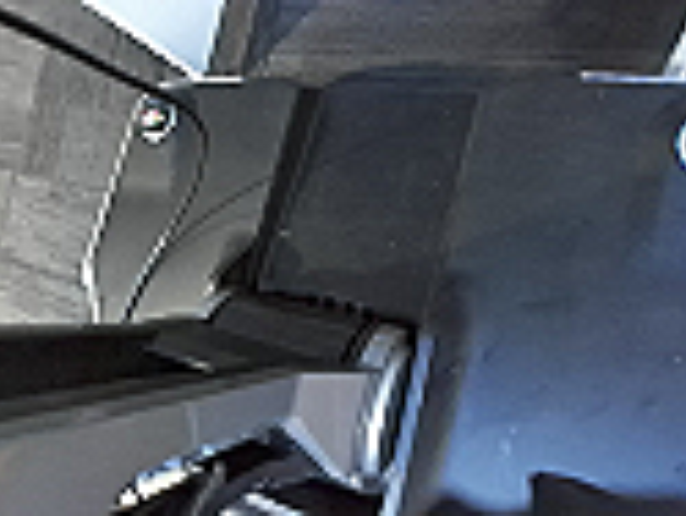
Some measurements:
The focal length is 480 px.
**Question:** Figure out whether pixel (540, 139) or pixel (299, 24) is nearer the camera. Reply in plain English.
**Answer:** Pixel (540, 139) is in front.

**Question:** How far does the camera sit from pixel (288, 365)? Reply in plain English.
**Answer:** 29.0 cm or so.

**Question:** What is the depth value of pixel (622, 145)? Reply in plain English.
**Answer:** Maybe 41.1 cm.

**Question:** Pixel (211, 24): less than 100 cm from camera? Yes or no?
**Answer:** yes

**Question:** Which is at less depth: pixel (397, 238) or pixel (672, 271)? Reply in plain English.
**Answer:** The nearer one is pixel (672, 271).

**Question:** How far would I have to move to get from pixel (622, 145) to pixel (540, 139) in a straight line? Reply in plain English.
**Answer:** That's roughly 6.1 cm.

